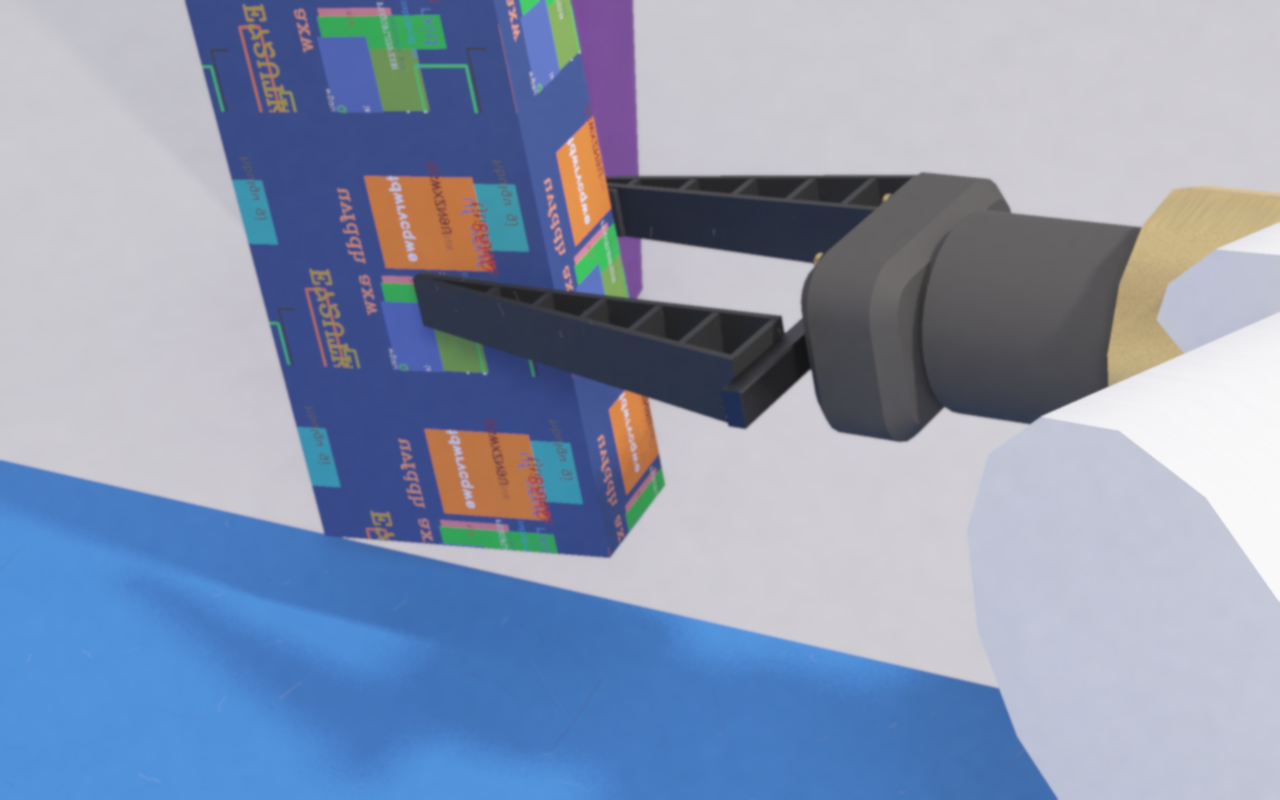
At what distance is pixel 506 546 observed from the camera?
0.84 metres

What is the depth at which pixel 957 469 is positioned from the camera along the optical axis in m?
2.31

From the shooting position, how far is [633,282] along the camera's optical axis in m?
2.49

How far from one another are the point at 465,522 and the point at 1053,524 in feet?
1.15

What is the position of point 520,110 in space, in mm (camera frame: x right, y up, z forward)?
(-31, 75, 762)

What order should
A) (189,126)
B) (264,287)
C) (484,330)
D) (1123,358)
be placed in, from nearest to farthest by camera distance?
1. (1123,358)
2. (484,330)
3. (264,287)
4. (189,126)

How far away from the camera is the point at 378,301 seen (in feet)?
2.66

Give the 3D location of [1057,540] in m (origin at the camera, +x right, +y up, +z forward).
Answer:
(0.073, -0.024, 0.511)

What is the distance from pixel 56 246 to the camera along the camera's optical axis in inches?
102.55

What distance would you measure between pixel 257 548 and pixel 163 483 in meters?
1.44

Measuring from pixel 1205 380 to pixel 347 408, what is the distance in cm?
38.3

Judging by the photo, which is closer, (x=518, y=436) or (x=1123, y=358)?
(x=1123, y=358)

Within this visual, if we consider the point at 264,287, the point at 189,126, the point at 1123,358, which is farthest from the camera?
the point at 189,126

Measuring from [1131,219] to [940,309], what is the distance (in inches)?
76.03

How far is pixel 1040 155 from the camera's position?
2.68m

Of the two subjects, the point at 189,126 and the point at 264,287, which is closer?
the point at 264,287

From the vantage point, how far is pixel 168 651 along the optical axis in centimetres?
87.3

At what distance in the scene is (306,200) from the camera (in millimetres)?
803

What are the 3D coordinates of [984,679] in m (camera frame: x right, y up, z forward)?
(0.248, -0.201, 2.111)

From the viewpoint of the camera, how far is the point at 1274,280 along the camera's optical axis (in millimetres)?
616

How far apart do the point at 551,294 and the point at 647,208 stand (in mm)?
63

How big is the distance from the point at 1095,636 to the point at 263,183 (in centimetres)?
36.2

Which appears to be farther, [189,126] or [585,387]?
[189,126]
